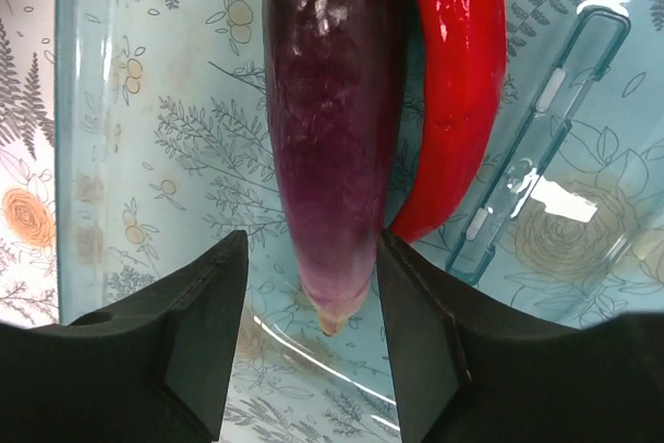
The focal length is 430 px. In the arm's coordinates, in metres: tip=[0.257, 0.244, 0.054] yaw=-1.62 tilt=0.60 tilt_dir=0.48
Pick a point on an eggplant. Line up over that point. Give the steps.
Eggplant: at (335, 0)
Where the gripper would land: (311, 241)
Offset right in the image ≈ 0.009 m
Offset up in the image ≈ 0.077 m
Image right, in the arm's axes = (cos(yaw), sin(yaw)) = (cos(-1.62), sin(-1.62)) = (-0.049, -0.999)
Image up, in the arm's axes = (-sin(yaw), cos(yaw)) = (0.999, -0.049)
Move = offset right × image right + offset up × image up = 0.009 × (-0.049, -0.999) + 0.077 × (0.999, -0.049) = (0.076, -0.013) m
Target = tip + move = (0.257, 0.244) + (0.076, -0.013) = (0.333, 0.231) m
Distance to move = √(0.076² + (-0.013)²) = 0.077 m
Lined up already (within 0.02 m)? 0.077 ≥ 0.02, so no
